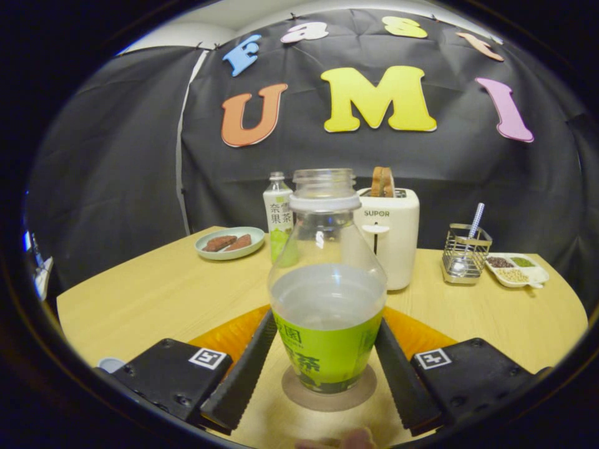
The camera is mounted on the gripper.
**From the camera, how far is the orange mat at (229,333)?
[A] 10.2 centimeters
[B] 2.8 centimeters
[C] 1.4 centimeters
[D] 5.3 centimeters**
A

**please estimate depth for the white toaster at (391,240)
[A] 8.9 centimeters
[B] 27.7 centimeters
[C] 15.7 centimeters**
B

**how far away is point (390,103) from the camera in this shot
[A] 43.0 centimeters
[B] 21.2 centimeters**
A

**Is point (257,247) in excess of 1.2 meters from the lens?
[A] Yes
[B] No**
B

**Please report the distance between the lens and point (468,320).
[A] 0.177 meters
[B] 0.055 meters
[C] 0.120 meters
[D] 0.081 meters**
A

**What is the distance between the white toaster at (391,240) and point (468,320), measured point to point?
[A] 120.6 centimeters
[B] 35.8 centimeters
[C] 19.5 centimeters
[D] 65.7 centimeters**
C

